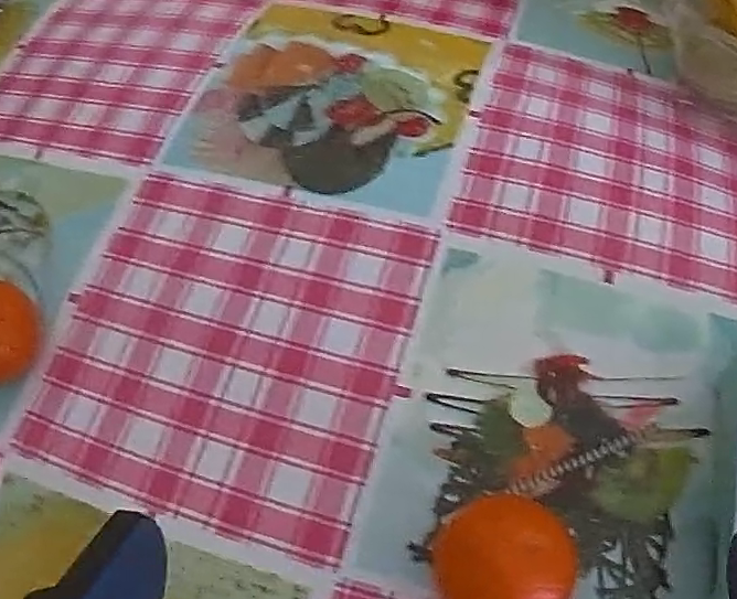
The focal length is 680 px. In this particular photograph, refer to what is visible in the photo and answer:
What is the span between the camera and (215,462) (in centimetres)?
21.1

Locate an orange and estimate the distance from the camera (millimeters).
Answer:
(503, 564), 163 millimeters

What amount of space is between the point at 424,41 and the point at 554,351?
0.168m

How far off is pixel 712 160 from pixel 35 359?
0.288 metres

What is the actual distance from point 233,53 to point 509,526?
24.4 cm

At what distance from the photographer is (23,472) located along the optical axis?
0.209m

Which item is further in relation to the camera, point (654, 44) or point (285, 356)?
point (654, 44)

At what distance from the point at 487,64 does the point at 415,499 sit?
0.652 ft

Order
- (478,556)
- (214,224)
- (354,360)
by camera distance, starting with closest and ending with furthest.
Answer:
(478,556) → (354,360) → (214,224)

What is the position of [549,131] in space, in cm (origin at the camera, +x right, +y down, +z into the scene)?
(7.5, -7.1, 27.1)

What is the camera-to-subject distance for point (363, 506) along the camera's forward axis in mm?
202

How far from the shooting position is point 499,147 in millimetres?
268

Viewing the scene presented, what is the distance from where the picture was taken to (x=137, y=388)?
0.738ft

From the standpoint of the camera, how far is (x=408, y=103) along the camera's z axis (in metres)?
0.283

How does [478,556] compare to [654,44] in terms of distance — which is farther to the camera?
[654,44]

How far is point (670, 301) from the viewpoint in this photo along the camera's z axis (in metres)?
0.228

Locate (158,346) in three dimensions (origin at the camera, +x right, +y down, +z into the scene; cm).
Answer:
(-7.5, 1.6, 23.2)

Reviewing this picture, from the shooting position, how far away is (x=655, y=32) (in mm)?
319
